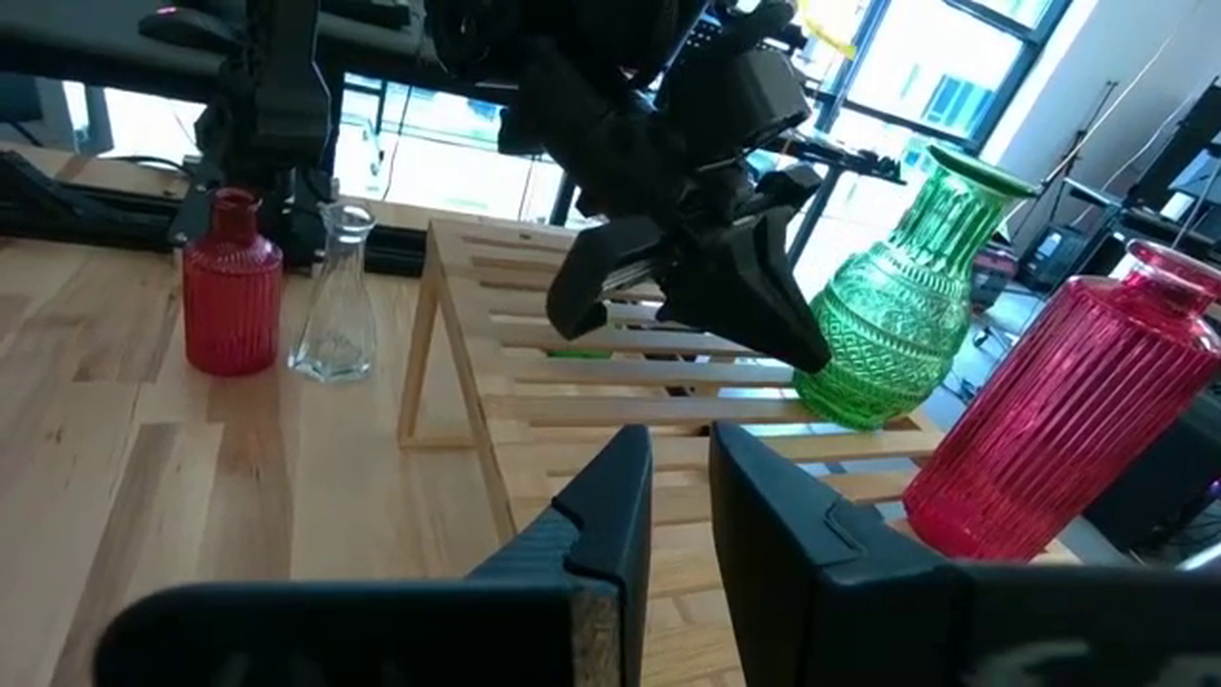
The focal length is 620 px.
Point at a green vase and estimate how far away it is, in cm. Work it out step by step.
Position in the image: (891, 304)
Endpoints: (838, 422), (968, 156)
Size in pixels = √((968 − 838)² + (422 − 156)²) = 296 px
Physical size ≈ 13.2 cm
Distance = focal length × physical size / size in pixels = 620 × 13.2 / 296 = 27.6 cm
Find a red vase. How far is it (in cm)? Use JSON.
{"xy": [1113, 361], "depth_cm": 20.3}
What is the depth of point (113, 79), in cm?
77.6
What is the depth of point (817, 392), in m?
0.31
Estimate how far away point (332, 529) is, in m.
0.36
